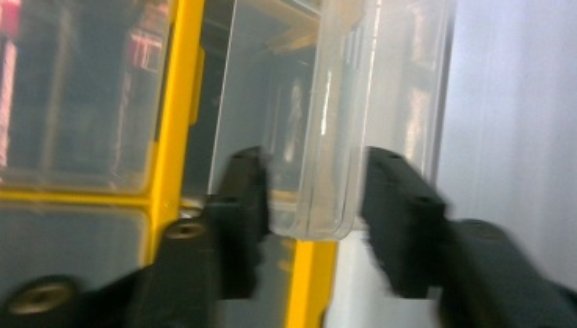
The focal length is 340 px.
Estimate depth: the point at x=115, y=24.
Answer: 14.9 cm
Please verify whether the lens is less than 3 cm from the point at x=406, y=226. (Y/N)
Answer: N
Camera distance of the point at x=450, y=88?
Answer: 17.7 cm
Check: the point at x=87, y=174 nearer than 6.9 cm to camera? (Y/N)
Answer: N
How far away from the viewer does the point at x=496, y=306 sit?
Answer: 5.2 cm
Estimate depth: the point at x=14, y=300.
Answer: 5.4 cm
